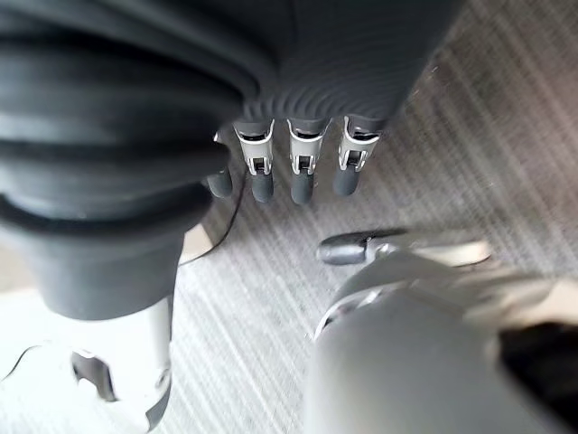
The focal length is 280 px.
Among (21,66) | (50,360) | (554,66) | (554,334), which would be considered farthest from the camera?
(50,360)

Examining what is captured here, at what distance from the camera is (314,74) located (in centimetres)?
7.3

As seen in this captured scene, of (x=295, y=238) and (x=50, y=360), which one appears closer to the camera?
(x=295, y=238)

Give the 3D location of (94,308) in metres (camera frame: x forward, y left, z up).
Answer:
(0.076, 0.048, -0.021)

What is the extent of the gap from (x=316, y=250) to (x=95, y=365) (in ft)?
1.79

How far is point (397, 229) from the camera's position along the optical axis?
1.995 feet

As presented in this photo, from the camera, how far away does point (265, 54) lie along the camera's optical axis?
2.41 inches

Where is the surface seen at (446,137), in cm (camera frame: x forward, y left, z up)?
(57.9, -34.6, 18.8)

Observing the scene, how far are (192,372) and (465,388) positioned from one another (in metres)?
0.73

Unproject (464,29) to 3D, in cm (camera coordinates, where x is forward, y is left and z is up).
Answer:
(54.6, -36.3, 38.7)

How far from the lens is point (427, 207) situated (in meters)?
0.60

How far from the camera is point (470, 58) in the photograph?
1.817 ft

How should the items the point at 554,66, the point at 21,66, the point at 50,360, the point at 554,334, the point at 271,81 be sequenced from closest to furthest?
the point at 21,66 < the point at 271,81 < the point at 554,334 < the point at 554,66 < the point at 50,360

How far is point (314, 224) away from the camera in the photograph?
641 millimetres

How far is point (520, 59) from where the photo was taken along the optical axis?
0.54 metres

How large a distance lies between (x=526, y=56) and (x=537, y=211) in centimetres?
29.6

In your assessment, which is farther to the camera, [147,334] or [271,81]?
[147,334]

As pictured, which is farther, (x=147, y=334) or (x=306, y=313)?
(x=306, y=313)

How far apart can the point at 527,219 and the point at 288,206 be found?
481 millimetres

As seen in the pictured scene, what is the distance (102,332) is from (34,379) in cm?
103.5

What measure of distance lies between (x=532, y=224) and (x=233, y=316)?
667mm

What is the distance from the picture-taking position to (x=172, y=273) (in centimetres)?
10.2

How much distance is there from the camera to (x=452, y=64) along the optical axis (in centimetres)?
56.1
